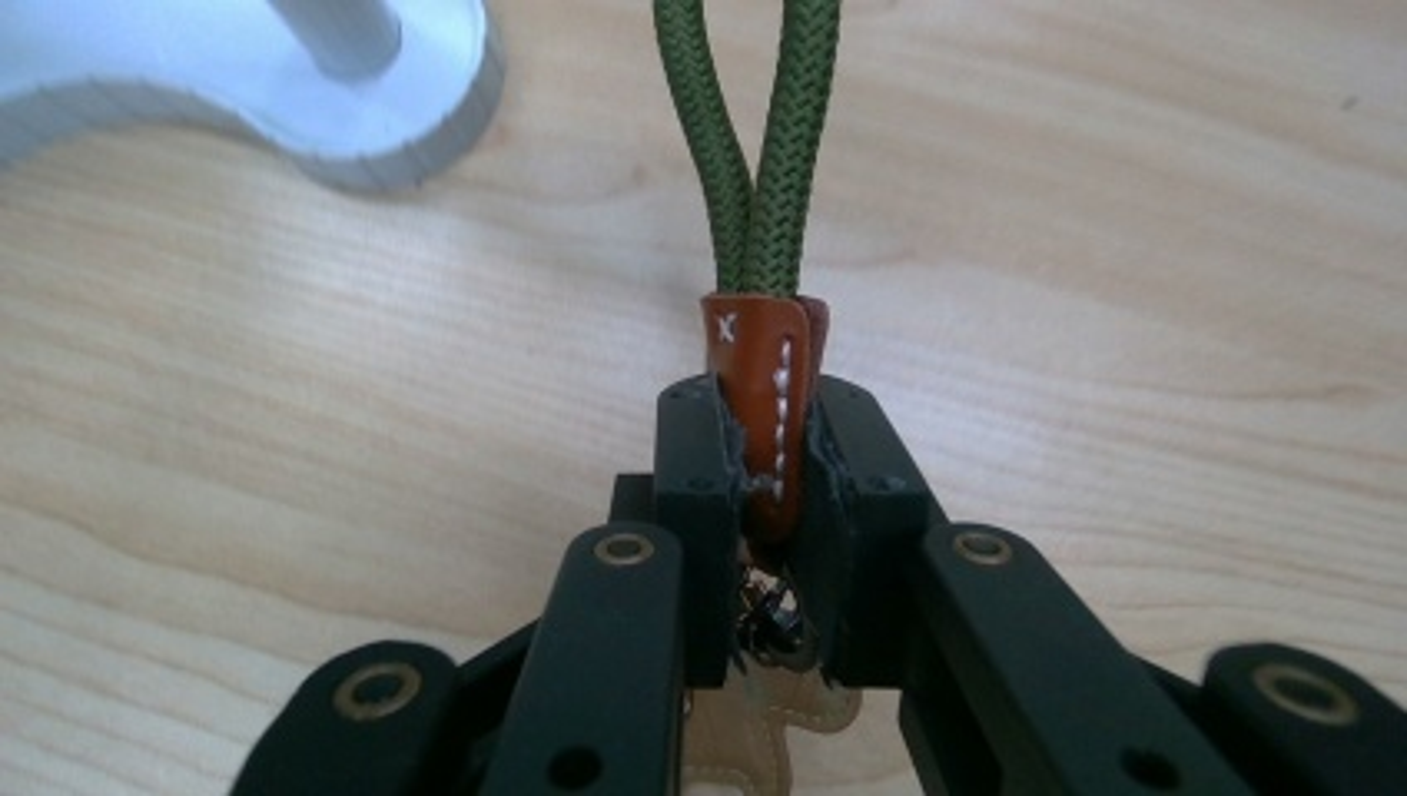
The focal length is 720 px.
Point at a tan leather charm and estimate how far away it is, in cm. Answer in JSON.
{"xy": [764, 330], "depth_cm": 8.9}
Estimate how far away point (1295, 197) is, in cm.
17.3
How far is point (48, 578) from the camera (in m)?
0.152
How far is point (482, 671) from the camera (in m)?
0.065
